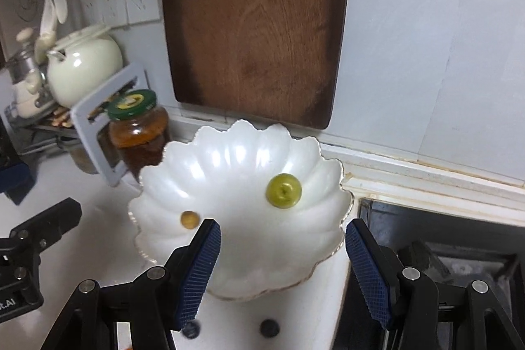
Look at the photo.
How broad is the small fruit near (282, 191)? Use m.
The small fruit near (282, 191) is roughly 0.048 m across.
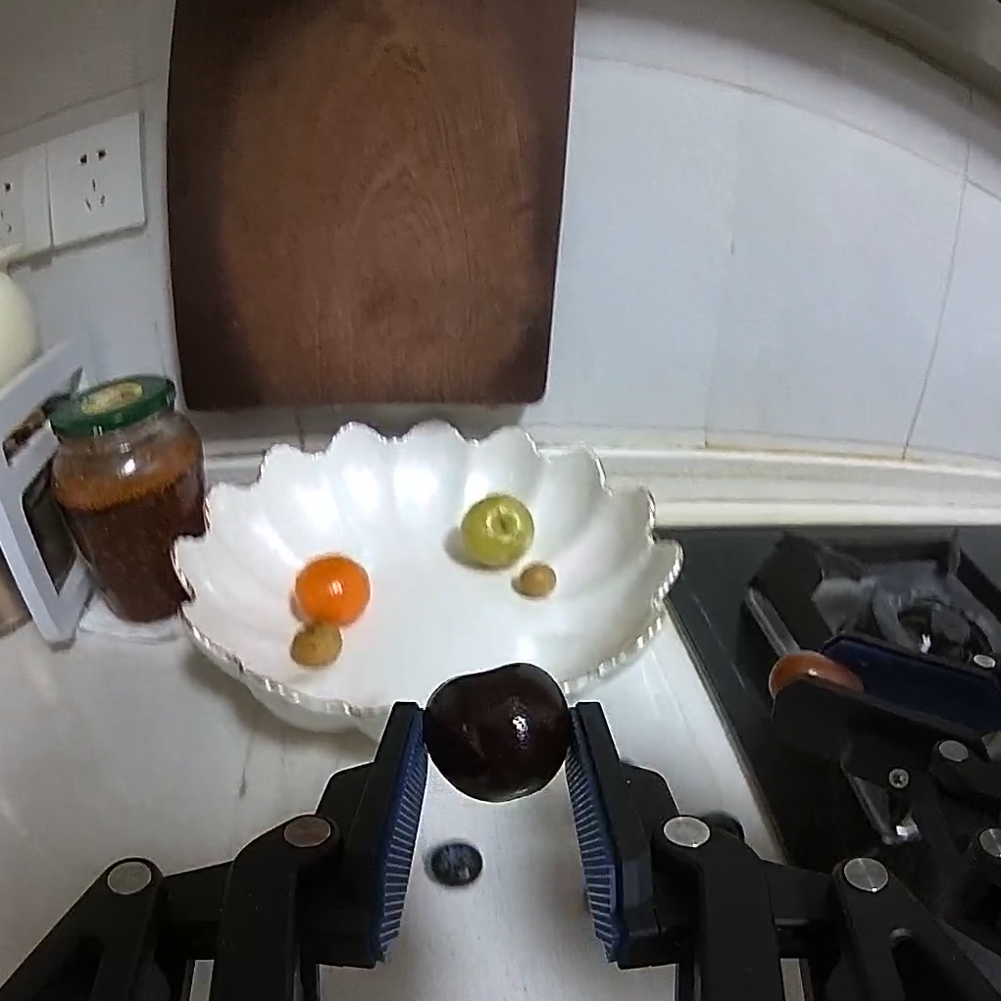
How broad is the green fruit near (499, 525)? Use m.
The green fruit near (499, 525) is roughly 0.047 m across.
